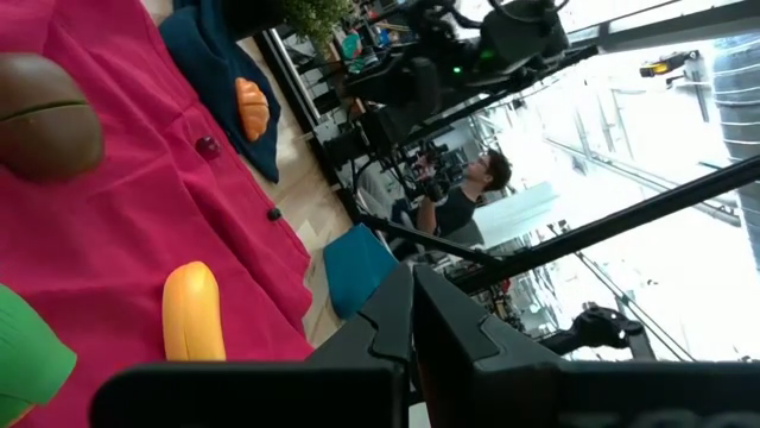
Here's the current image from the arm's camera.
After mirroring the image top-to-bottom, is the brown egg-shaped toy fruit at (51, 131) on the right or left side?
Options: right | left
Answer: left
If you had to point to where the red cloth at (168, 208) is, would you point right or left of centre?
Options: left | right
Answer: left
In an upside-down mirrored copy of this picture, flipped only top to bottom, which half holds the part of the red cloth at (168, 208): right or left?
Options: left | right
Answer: left
